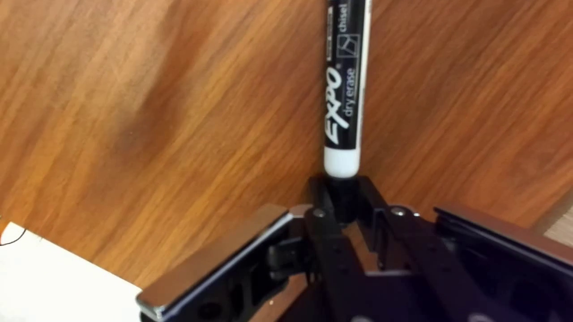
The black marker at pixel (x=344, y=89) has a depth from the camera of 140 millimeters.
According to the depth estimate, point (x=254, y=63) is 148 millimeters from the camera.
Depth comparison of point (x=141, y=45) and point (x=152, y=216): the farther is point (x=152, y=216).
